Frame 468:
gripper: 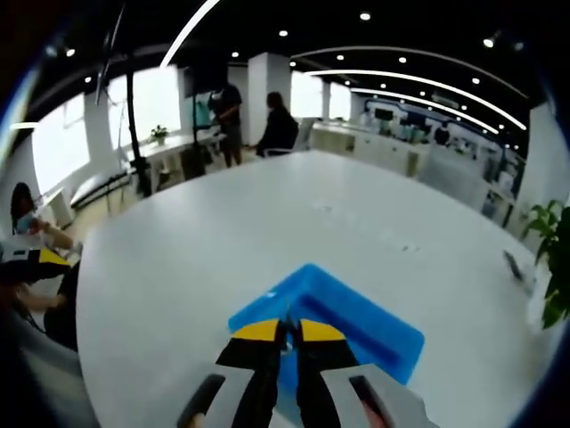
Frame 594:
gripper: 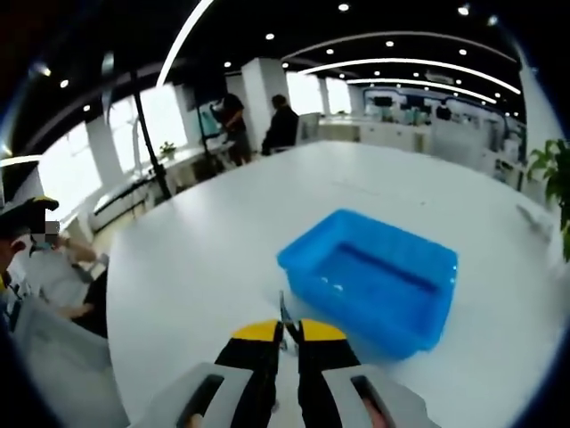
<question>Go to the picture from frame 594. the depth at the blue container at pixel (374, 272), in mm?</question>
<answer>214 mm</answer>
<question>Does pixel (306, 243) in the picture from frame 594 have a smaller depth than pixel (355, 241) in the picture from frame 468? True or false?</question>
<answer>true</answer>
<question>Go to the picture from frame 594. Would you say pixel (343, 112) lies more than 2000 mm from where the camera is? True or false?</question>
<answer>true</answer>
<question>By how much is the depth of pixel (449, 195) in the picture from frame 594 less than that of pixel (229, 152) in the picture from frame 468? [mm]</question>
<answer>1942 mm</answer>
